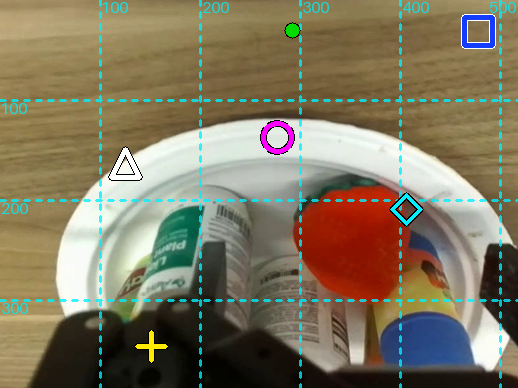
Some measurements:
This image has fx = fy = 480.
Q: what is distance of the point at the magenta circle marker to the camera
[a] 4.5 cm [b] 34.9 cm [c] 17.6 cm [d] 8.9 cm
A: c
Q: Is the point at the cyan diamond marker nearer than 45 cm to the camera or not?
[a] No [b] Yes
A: b
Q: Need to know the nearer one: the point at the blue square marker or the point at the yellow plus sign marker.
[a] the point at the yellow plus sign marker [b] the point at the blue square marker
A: a
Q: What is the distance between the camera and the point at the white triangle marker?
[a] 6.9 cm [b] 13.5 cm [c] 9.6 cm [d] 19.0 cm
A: d
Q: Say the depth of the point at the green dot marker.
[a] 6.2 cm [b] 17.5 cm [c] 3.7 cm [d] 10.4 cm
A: b
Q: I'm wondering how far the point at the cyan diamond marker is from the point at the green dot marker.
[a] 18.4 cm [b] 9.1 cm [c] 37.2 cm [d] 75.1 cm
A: b
